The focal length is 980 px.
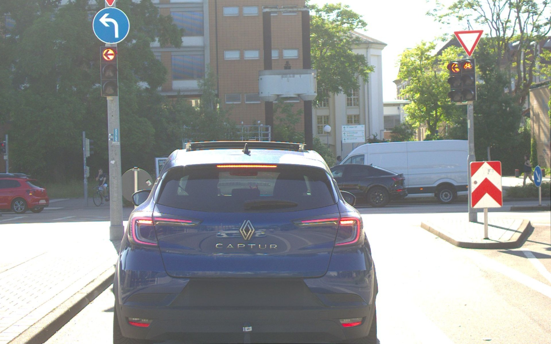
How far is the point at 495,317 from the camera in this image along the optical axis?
30.4 ft

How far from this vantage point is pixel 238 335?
6160mm

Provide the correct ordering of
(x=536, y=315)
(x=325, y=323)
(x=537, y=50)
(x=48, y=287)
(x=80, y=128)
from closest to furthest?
(x=325, y=323), (x=536, y=315), (x=48, y=287), (x=80, y=128), (x=537, y=50)

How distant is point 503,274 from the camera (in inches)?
490

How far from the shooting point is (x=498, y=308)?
9954 mm

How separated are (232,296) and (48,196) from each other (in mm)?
33528

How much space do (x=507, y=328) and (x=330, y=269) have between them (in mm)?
3148

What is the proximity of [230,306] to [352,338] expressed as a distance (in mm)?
797

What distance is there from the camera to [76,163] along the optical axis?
66822 mm

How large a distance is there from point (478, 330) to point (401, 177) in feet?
89.5

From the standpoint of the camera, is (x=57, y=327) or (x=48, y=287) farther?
(x=48, y=287)

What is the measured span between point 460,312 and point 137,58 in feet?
160

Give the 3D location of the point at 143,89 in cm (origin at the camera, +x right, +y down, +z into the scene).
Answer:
(-866, -524, 6571)

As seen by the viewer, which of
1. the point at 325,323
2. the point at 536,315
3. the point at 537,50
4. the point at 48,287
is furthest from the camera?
the point at 537,50

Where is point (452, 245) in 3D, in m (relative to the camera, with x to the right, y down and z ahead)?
(2.98, 1.27, 16.35)

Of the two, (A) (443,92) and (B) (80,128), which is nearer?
(B) (80,128)

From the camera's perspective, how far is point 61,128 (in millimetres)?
52763

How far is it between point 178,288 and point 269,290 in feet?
1.87

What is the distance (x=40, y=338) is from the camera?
7581mm

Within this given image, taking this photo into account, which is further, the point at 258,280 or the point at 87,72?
the point at 87,72

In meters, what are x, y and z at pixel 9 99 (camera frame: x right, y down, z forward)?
(-14.05, -3.68, 52.22)

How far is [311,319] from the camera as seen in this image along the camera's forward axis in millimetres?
6120

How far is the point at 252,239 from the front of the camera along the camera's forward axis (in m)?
6.06
